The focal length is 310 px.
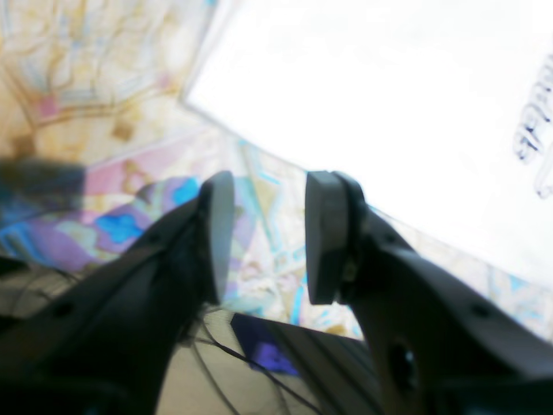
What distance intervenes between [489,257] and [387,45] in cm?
20.3

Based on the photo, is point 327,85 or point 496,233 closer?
point 327,85

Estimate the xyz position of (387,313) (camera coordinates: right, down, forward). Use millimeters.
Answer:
(29, 28, 80)

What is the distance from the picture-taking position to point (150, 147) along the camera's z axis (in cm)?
14.1

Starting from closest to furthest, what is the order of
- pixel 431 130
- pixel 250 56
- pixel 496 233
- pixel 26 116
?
pixel 26 116 → pixel 250 56 → pixel 431 130 → pixel 496 233

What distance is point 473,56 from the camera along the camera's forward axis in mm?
218

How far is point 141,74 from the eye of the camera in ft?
0.442

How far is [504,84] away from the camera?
0.782 feet

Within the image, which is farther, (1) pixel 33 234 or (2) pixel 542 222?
(2) pixel 542 222

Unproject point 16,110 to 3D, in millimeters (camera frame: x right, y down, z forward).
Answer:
(-99, -37, 120)

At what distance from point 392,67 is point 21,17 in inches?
7.17

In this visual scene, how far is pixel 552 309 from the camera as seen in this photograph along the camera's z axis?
338 mm

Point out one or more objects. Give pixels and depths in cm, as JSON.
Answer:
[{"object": "shirt", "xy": [366, 87], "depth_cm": 18.5}]

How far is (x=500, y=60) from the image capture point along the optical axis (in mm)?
231

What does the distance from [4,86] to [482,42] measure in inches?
10.92

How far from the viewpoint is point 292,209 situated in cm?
17.6

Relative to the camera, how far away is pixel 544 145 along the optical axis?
27.6 centimetres

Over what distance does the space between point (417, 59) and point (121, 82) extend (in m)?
0.173
